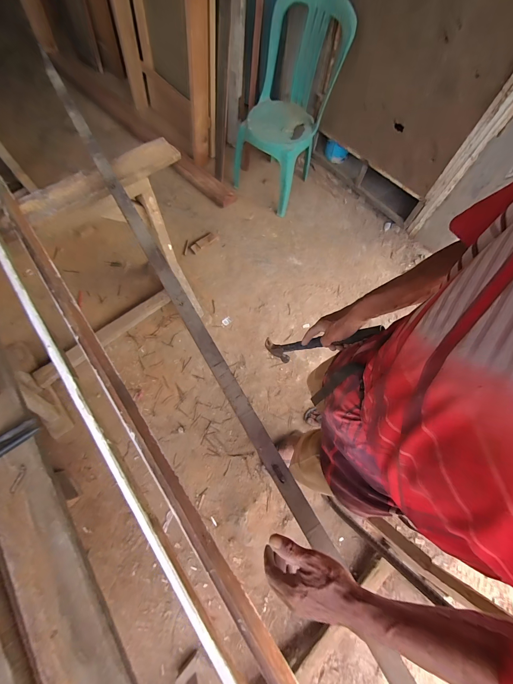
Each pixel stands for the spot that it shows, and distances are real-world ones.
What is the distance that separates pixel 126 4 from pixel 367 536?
317.7cm

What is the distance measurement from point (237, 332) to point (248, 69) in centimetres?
164.1

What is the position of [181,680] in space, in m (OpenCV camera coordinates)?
(-0.267, 1.199, 0.934)

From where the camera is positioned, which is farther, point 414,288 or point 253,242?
point 253,242

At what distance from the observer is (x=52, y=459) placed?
1.176 m

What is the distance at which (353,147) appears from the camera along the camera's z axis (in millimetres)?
1722

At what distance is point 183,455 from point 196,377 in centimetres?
38.1

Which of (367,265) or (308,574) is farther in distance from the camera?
(367,265)

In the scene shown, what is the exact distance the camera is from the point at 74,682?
0.381 m

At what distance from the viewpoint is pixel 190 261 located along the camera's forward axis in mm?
1647

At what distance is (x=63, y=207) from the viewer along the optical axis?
2.581ft

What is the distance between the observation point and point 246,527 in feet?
3.621

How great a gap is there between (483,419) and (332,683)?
145.1 centimetres

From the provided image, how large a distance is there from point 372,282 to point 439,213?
1.665ft

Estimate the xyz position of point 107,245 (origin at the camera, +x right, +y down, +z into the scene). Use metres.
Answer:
(-0.969, -0.627, 1.711)

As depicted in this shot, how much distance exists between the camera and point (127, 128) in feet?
6.479

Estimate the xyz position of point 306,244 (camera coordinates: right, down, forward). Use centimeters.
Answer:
(32.8, -64.0, 173.2)

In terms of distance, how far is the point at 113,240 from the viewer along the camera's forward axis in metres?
1.737

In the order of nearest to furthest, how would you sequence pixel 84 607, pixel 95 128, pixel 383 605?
pixel 383 605 < pixel 84 607 < pixel 95 128

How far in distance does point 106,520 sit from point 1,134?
2455mm

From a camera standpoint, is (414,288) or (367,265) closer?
(414,288)

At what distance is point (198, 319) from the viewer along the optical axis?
62.6cm

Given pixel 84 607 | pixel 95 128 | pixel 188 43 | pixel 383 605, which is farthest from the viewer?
pixel 95 128
